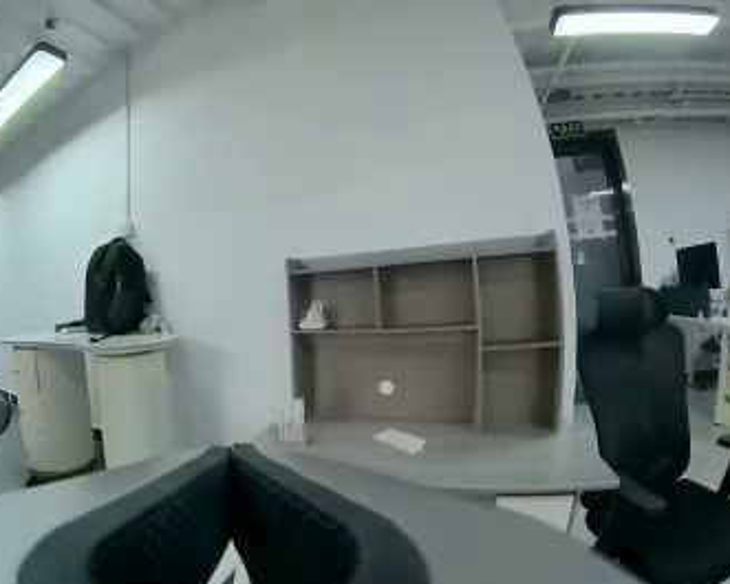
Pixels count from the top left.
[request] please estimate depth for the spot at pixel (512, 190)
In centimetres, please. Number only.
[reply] 118.2
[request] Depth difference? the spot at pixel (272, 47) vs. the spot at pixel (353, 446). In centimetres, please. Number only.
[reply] 31.5
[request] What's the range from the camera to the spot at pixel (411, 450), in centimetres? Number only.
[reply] 97.8
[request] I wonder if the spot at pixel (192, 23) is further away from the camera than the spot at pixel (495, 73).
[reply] yes
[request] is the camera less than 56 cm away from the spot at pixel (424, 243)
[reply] no
